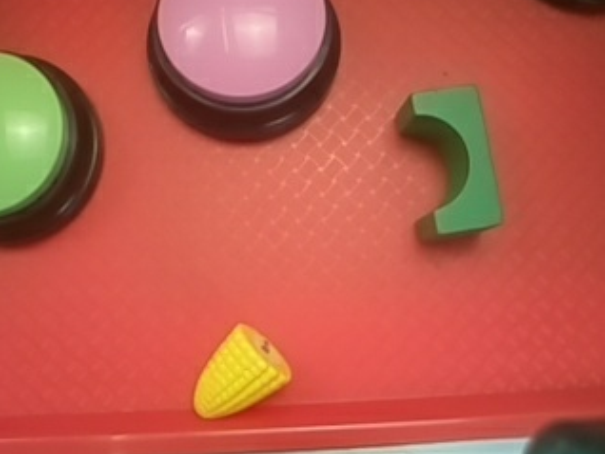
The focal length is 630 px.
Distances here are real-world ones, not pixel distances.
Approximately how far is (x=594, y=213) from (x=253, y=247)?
166mm

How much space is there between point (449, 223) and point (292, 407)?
109 millimetres

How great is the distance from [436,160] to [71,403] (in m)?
0.206

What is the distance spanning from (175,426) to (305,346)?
6.9 cm

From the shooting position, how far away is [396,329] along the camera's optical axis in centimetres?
29.3

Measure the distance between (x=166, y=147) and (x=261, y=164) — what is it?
0.046m

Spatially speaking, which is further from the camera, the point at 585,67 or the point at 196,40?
the point at 585,67

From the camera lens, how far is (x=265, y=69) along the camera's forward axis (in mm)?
274

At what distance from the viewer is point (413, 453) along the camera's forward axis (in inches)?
11.06

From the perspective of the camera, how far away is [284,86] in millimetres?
275

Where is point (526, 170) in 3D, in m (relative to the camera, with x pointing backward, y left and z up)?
(-0.308, -0.108, 0.028)

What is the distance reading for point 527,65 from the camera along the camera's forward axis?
0.317m

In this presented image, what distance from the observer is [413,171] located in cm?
30.5

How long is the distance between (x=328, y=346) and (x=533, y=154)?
0.136 metres

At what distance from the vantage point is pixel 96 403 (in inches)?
10.95

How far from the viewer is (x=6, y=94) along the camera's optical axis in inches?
10.46

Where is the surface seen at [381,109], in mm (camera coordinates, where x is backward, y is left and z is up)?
(-309, -38, 56)

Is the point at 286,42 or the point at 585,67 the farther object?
the point at 585,67

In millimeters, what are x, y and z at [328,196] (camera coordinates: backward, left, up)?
(-301, -12, 14)

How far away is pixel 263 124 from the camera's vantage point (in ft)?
0.957
